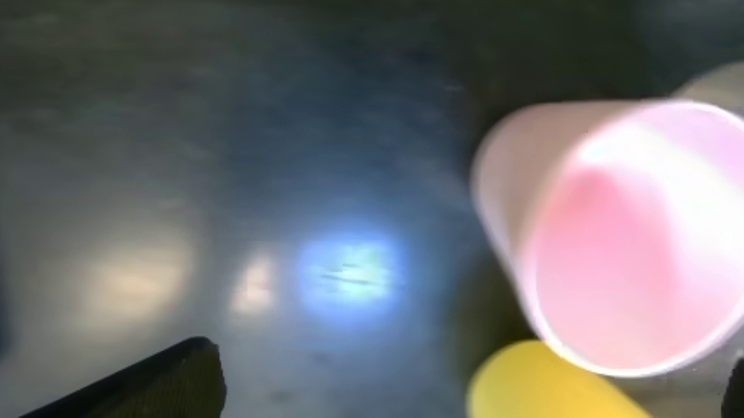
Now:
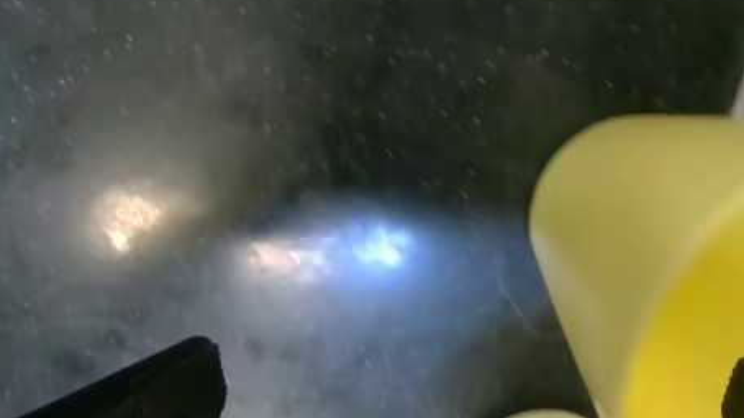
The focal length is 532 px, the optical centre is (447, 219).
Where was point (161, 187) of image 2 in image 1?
out of view
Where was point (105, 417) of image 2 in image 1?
on the gripper
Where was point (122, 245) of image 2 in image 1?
out of view
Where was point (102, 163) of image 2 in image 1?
out of view
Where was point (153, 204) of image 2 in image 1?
out of view
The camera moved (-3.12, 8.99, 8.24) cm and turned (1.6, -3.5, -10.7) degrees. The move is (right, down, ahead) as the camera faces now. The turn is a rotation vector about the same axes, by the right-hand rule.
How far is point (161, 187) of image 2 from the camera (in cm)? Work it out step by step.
In image 1: out of view, so can't triangulate
Estimated depth ~ 14.5 cm
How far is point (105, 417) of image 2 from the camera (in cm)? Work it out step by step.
In image 1: it moves with the camera, so can't triangulate
Estimated depth ~ 6.8 cm
